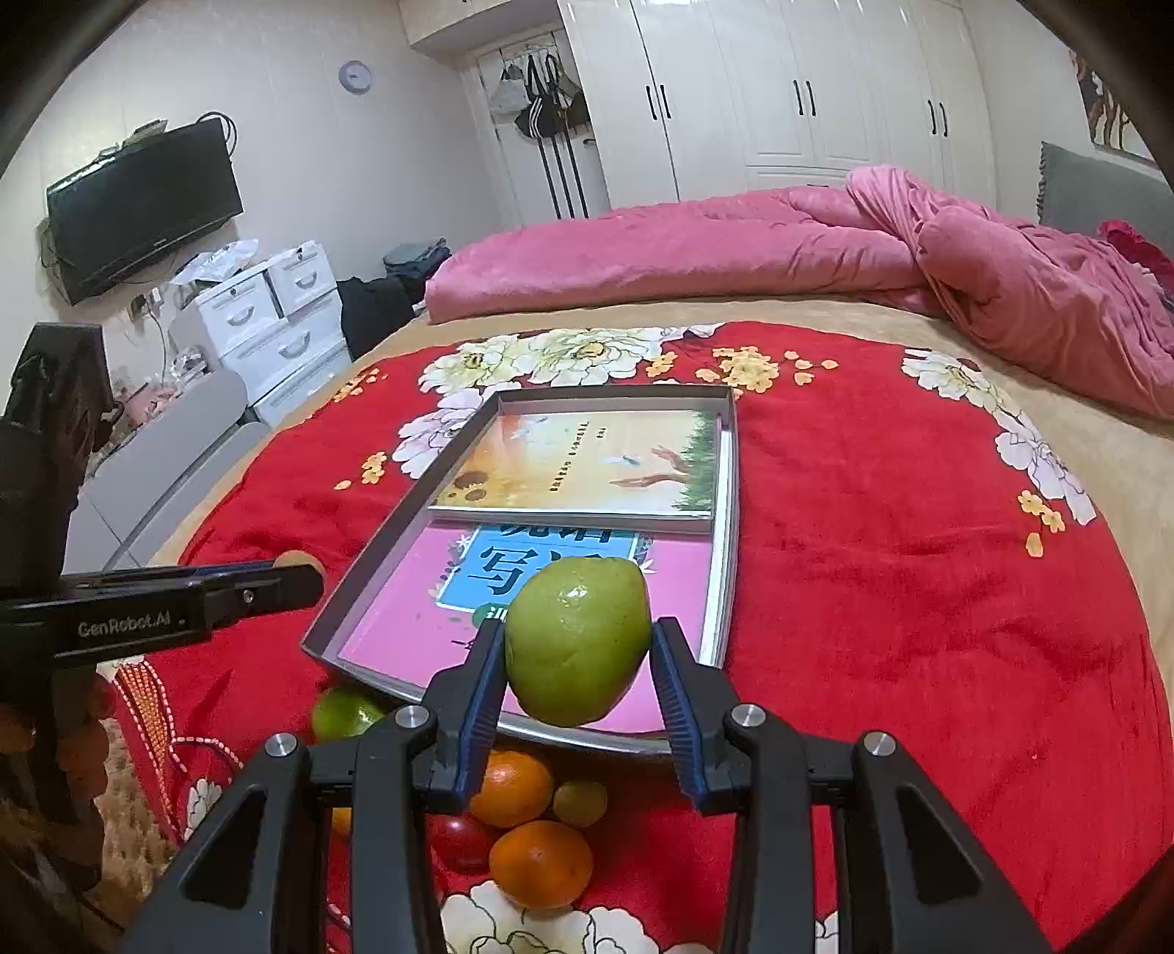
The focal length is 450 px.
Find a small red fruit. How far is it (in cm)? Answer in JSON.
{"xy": [463, 841], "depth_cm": 15.0}
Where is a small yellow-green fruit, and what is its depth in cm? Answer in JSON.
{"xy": [580, 802], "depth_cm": 16.0}
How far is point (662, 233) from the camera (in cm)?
67.3
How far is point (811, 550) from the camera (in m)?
0.238
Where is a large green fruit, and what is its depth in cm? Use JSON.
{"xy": [578, 637], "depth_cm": 10.4}
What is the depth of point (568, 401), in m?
0.407
